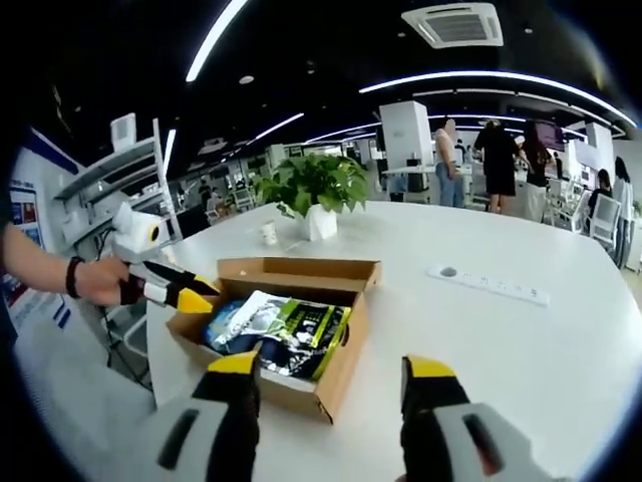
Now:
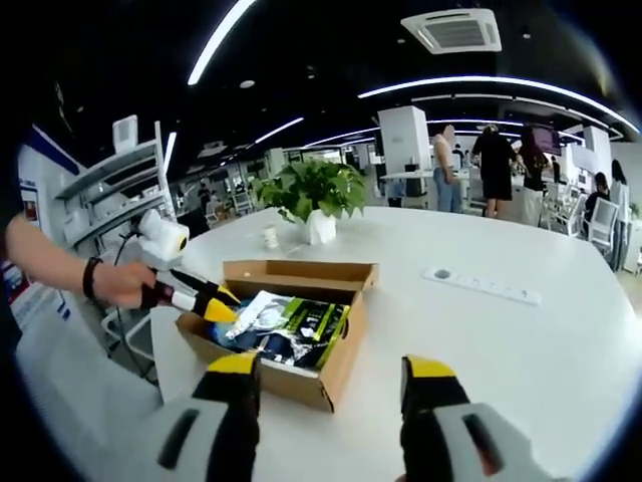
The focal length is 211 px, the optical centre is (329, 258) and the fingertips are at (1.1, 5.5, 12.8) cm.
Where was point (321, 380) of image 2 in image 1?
[318, 394]
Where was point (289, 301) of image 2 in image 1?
[285, 302]
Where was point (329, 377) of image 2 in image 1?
[328, 385]
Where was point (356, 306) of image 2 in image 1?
[357, 309]
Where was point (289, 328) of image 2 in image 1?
[284, 332]
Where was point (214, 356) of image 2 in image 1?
[209, 359]
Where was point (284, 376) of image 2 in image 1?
[278, 388]
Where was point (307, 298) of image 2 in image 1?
[304, 299]
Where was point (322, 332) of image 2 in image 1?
[320, 338]
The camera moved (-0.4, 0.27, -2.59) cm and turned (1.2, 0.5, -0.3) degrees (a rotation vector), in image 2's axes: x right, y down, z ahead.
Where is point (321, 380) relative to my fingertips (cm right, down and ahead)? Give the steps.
Same point in image 1: (318, 394)
Lens distortion: too large to triangulate
Depth by eye ≈ 17.7 cm
Right of the camera ≈ -0.8 cm
Down from the camera ≈ 11.6 cm
Offset = (right, down, depth) - fingertips = (-0.8, 11.6, 17.7) - (1.1, 5.5, 12.8) = (-1.9, 6.1, 4.9) cm
If I closed now, would that point be between the fingertips? no
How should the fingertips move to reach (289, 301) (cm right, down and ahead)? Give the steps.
Same point in image 1: (285, 302)
Lens distortion: small
With the camera's turn undone = (285, 302) rotated by (-1.2, -0.5, 0.3) degrees = (283, 306)
Shift in x = 283 - 289 = -6 px, too small to triangulate
Depth by eye ≈ 32.5 cm
Right of the camera ≈ -6.3 cm
Down from the camera ≈ 6.9 cm
Offset = (right, down, depth) - fingertips = (-6.3, 6.9, 32.5) - (1.1, 5.5, 12.8) = (-7.4, 1.4, 19.7) cm
If I closed now, would that point be between the fingertips? no
